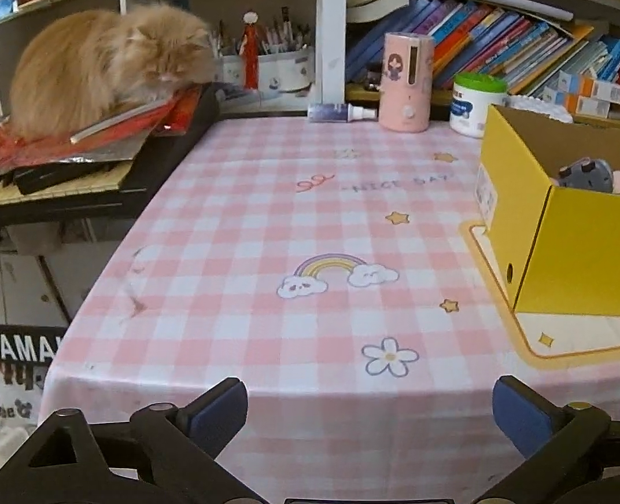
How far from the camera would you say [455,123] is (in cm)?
69.1

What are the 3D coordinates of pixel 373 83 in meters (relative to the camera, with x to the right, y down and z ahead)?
(0.111, -0.320, 0.768)

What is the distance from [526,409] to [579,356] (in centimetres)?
23.8

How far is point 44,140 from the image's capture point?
58.9 cm

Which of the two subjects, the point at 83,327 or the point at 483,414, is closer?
the point at 483,414

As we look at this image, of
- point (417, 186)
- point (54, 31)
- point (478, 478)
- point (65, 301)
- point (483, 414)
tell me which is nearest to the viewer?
point (483, 414)

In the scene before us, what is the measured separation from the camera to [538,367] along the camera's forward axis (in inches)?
11.03

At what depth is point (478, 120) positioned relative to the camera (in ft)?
2.157

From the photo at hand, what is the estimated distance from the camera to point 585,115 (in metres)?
0.738

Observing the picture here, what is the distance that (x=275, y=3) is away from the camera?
893 mm

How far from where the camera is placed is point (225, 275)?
38.9 centimetres

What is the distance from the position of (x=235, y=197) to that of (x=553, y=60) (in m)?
0.709

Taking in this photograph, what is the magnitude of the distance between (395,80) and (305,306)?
0.463 meters

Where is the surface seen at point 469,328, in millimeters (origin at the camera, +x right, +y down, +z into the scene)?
(124, 60, 319)

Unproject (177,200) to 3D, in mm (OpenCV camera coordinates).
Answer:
(-164, -64, 517)

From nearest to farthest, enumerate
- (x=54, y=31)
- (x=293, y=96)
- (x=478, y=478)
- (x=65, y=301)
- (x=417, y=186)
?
(x=478, y=478) < (x=417, y=186) < (x=54, y=31) < (x=293, y=96) < (x=65, y=301)

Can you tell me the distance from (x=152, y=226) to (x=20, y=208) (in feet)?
0.926

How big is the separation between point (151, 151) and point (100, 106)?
0.446 feet

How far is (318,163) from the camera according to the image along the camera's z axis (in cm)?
58.8

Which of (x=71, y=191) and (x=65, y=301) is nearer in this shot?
(x=71, y=191)

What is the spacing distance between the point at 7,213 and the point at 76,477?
665 mm

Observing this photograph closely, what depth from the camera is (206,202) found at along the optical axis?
50.8 cm

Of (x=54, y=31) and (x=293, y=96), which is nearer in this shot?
(x=54, y=31)
